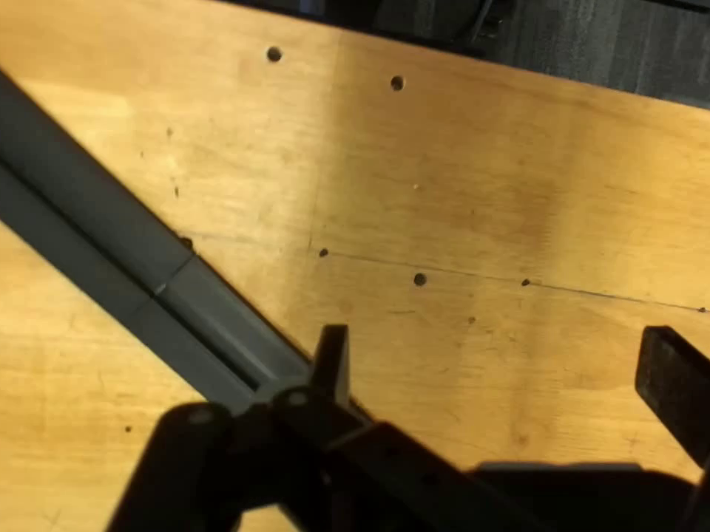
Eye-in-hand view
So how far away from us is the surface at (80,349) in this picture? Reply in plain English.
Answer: Close to 37.6 cm.
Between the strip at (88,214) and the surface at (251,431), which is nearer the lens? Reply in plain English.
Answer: The surface at (251,431).
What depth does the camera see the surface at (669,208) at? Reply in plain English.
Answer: Its depth is about 38.0 cm.
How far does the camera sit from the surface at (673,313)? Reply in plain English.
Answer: 39.6 cm or so.
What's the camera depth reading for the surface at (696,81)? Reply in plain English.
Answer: About 120.0 cm.
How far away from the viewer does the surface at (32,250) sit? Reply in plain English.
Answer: It's about 36.2 cm away.
